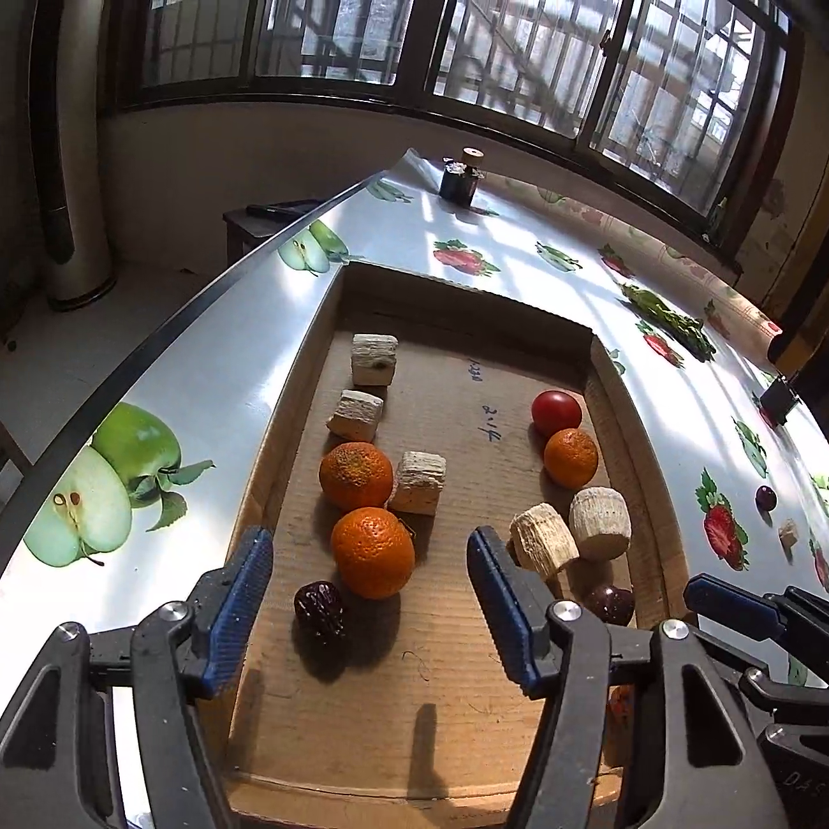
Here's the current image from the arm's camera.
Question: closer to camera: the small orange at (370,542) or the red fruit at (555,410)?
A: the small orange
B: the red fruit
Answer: A

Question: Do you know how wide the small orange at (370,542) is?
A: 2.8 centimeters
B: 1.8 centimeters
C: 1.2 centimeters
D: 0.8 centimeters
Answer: A

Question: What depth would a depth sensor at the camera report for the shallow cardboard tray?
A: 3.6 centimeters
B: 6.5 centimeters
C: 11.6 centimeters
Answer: C

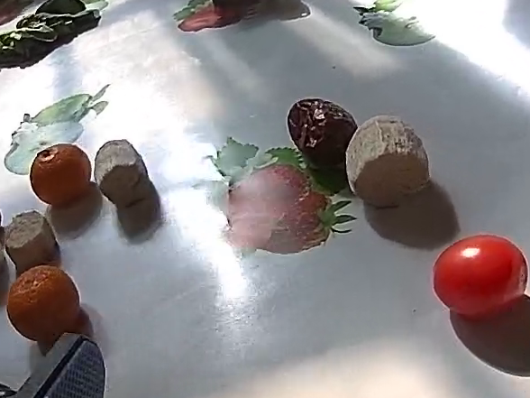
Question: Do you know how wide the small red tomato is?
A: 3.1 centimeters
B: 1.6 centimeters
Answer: A

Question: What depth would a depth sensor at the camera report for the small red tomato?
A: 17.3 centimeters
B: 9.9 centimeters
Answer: A

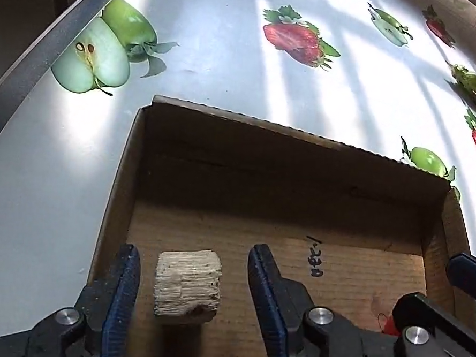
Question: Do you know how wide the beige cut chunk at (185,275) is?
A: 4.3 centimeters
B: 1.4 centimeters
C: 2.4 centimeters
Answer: C

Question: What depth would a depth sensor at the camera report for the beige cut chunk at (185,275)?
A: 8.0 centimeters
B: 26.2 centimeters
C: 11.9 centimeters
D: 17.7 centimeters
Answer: C

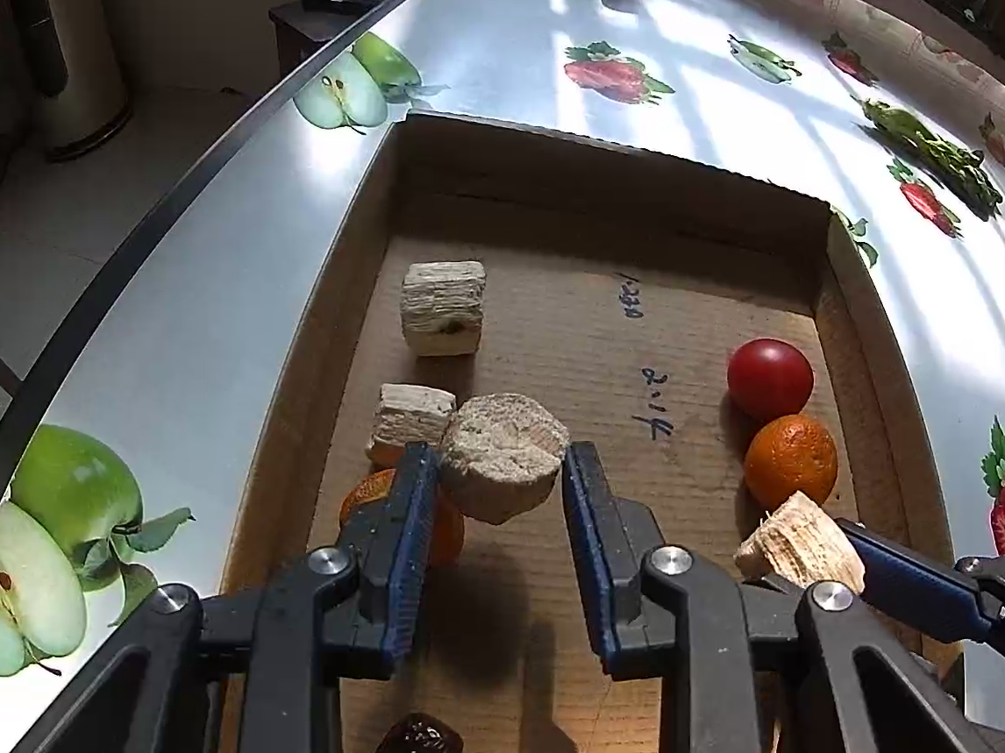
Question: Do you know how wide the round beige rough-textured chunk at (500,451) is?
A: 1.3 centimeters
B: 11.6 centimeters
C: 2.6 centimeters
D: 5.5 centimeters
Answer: C

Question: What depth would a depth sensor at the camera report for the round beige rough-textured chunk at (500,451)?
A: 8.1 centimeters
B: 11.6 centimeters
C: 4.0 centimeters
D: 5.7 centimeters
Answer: B

